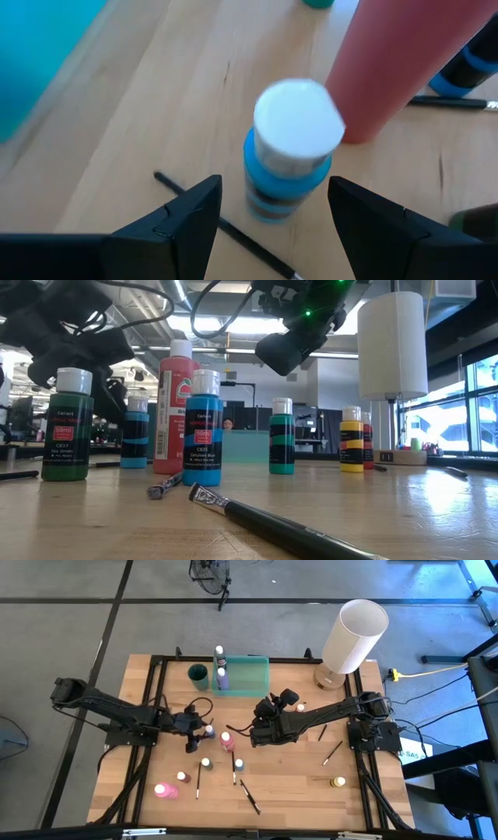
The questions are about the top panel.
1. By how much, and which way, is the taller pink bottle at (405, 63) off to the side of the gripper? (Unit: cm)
Right: 5.8 cm.
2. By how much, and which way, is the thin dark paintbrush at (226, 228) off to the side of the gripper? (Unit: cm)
Left: 2.5 cm.
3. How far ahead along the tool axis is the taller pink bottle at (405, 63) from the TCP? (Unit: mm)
About 20 mm.
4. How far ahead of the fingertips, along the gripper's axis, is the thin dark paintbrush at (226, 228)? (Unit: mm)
About 28 mm.
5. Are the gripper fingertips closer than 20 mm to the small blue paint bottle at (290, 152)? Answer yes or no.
No.
